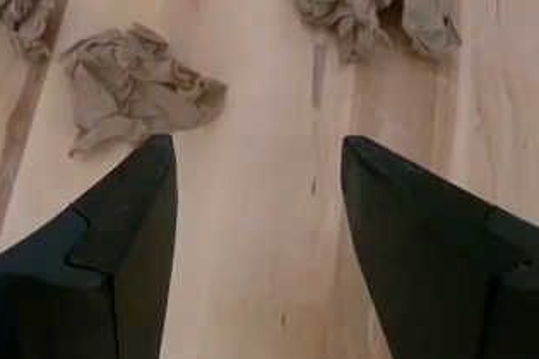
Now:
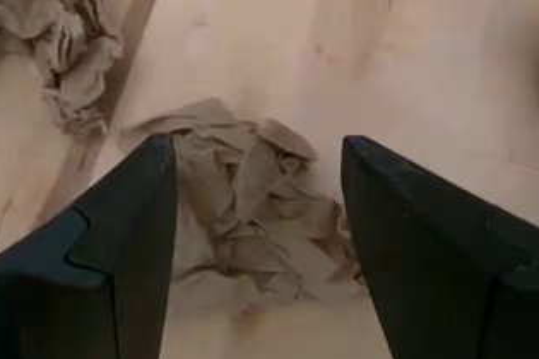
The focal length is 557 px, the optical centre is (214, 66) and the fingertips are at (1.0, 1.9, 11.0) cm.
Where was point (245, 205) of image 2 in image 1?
[132, 78]
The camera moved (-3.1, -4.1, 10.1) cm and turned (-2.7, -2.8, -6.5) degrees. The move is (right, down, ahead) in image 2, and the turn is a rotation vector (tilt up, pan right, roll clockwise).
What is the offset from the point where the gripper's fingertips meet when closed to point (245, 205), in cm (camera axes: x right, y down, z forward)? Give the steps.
In image 1: (132, 78)
Lens distortion: small
Without the rotation = (132, 78) rotated by (2.7, 2.8, 6.5) degrees = (160, 44)
Parallax in y = 44 − 205 = -161 px
Pixels from centre = 44 − 66 = -22 px
Depth = (focal length × move down − pixels from centre × move ahead) ÷ parallax = (557 × (-4.1) − (-22) × 10.1) ÷ (-161) = (-2283.7 − (-222.2)) ÷ (-161) = -2061.5 ÷ (-161) = 12.8 cm
Right of the camera = (x − centre x) × depth ÷ focal length = (245 − 214) × 12.8 ÷ 557 = 0.7 cm
Down from the camera = (y − centre y) × depth ÷ focal length = (205 − 66) × 12.8 ÷ 557 = 3.2 cm
From the fingertips = (right, down, depth) − fingertips = (0.7, 3.2, 12.8) − (1.0, 1.9, 11.0) = (-0.3, 1.3, 1.8) cm
Would closing now pinch that exact spot? no
